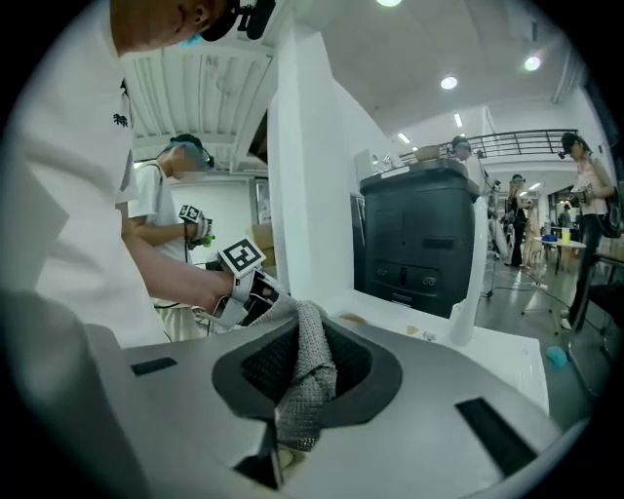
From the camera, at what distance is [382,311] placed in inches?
18.38

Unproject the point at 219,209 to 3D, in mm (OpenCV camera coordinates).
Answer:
(-1941, -803, 2793)

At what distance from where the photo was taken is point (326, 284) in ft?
1.916

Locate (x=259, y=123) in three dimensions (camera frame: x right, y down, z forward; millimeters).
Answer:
(-714, -1720, 1633)

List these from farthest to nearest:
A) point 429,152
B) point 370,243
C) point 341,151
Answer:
point 370,243 > point 341,151 > point 429,152

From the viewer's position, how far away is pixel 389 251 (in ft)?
2.160

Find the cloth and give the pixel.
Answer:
(307, 375)

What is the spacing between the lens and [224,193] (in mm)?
2819

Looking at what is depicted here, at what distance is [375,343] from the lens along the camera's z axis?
0.063 metres

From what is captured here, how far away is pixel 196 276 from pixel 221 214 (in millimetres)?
3191

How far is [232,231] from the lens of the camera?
293.4 cm

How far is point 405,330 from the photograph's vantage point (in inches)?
14.40

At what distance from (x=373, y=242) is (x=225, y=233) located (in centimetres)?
304.2

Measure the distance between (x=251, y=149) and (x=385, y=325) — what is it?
3095 millimetres

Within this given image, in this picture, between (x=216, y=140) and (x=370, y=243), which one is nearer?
(x=370, y=243)

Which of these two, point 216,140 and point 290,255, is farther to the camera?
point 216,140

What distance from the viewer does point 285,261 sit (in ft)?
4.753

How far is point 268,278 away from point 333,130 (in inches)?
26.98
